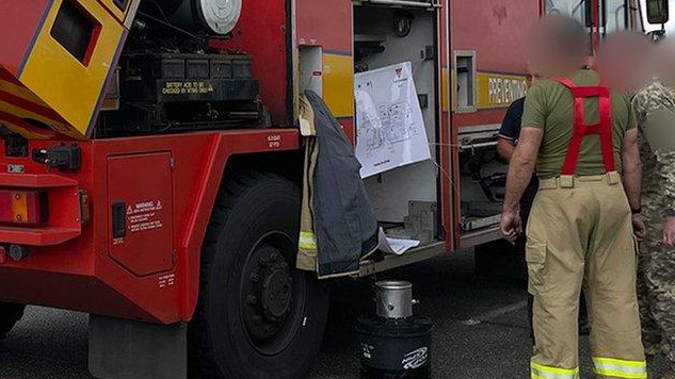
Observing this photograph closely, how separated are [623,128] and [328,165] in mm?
1473

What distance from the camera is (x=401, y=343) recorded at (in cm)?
533

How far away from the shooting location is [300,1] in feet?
17.3

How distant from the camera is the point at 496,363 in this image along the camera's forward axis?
594cm

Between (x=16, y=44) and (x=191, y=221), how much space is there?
119cm

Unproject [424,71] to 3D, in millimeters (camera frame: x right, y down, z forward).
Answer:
(558, -753, 6588)

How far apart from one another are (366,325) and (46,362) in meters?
1.99

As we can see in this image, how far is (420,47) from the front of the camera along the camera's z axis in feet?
21.6

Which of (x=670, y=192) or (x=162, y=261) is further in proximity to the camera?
(x=670, y=192)

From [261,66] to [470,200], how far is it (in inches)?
99.2

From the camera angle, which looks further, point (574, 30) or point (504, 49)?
point (504, 49)

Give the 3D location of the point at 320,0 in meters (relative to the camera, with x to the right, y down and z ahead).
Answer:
(-0.09, -1.01, 5.44)

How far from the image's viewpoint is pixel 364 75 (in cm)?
624

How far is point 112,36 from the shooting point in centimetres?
420

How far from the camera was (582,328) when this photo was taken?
6825 mm

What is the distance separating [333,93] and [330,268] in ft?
3.30

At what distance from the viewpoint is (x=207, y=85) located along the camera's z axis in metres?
4.86

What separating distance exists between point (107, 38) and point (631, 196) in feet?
8.98

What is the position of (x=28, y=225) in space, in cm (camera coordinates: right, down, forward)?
(-124, 14, 406)

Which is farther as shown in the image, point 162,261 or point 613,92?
point 613,92

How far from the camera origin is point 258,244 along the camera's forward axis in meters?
5.00

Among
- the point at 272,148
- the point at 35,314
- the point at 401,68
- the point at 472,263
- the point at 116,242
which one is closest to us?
the point at 116,242

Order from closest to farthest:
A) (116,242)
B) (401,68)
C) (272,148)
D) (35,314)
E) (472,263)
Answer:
(116,242) < (272,148) < (401,68) < (35,314) < (472,263)
